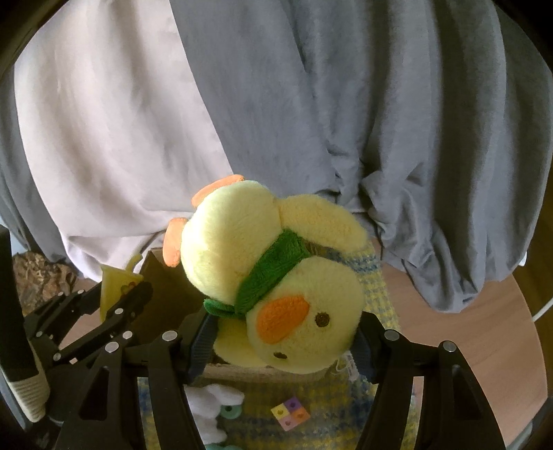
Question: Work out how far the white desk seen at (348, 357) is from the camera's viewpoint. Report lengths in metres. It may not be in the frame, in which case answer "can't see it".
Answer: can't see it

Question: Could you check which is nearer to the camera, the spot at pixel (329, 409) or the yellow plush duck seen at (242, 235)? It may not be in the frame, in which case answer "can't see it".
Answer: The yellow plush duck seen at (242, 235)

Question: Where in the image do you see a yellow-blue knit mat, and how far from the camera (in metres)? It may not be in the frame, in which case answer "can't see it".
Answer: (373, 287), 0.359 metres

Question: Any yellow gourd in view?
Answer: No

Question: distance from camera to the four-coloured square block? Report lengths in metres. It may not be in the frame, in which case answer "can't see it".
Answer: Approx. 0.211 metres

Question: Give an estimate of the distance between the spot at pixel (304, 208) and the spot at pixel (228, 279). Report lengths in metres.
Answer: Approx. 0.045 metres

